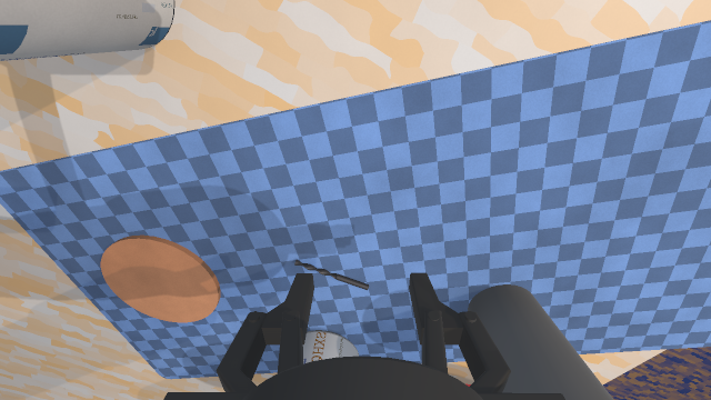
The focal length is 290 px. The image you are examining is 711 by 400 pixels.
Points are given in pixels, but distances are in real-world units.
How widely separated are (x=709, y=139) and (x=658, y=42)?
65 millimetres

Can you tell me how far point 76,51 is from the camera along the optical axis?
0.358 ft

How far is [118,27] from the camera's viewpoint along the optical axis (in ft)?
0.372

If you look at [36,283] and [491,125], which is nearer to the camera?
[491,125]

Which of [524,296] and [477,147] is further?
[524,296]

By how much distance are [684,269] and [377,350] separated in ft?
0.757

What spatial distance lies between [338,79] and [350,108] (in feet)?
0.052

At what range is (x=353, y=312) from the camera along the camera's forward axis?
242 mm

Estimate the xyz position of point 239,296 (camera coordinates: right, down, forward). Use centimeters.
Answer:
(-9.5, 7.9, 24.0)

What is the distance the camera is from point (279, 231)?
20.5cm

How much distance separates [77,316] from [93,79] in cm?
23.1

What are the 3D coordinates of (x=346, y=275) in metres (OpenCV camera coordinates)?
(-0.007, 0.056, 0.221)

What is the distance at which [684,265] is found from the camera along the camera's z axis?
0.645 ft

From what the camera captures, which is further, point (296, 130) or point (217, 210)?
point (217, 210)

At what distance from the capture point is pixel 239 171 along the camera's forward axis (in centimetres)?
18.3

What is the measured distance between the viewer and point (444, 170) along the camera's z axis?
0.571 ft

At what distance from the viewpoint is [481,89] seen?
15.0 cm
